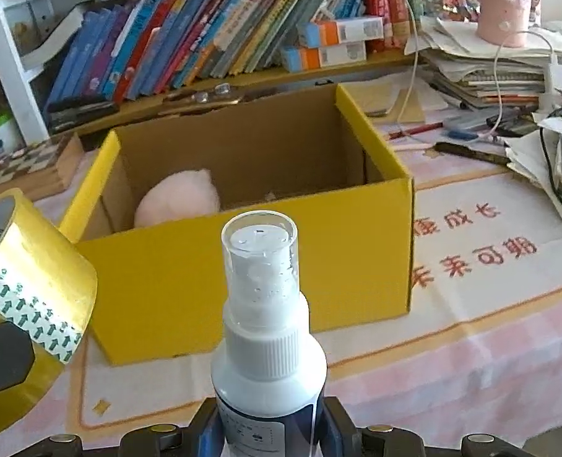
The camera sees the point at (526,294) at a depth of 13in.
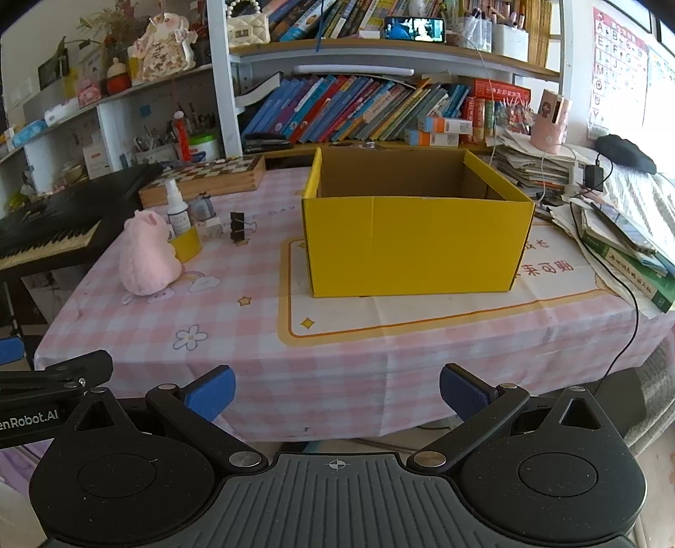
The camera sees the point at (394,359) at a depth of 12in.
